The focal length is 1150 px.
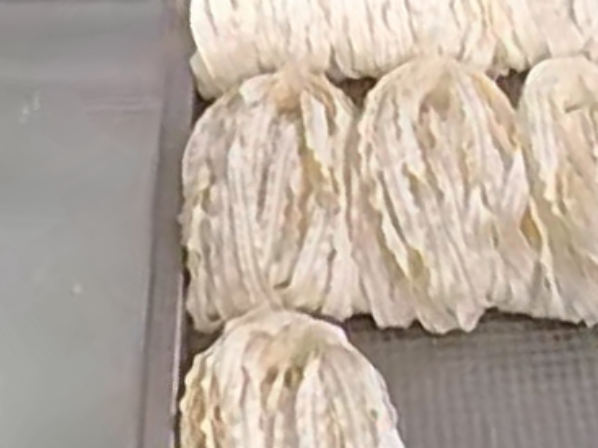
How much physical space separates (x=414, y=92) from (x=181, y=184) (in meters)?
0.128

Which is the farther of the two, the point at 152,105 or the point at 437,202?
the point at 152,105

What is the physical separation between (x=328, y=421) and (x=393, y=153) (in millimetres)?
145

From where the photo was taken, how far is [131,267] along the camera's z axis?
1399 millimetres

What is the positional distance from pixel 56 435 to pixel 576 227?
1021 mm

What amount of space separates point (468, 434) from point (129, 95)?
1062 mm

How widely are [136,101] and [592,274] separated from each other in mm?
1033

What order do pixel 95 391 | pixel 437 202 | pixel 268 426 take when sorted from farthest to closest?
1. pixel 95 391
2. pixel 437 202
3. pixel 268 426

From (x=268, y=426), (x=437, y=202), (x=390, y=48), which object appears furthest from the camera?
(x=390, y=48)

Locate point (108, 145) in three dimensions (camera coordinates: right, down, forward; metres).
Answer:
(-0.239, -0.099, 1.457)

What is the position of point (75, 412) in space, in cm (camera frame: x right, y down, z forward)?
(-26.5, 22.4, 140.0)

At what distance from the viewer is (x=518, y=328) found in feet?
1.685

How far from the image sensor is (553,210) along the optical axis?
51.9 cm

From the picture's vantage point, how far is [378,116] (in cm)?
56.3

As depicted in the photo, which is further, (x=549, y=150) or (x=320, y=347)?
(x=549, y=150)

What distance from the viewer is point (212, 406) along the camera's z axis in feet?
1.556

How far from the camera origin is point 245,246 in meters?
0.518

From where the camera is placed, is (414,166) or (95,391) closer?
(414,166)

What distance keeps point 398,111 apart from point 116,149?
3.032 ft

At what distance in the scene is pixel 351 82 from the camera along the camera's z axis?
593 mm

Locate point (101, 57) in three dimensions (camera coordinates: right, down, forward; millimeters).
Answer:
(-265, -224, 1557)

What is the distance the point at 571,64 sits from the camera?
0.588m

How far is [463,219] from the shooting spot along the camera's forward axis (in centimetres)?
52.1
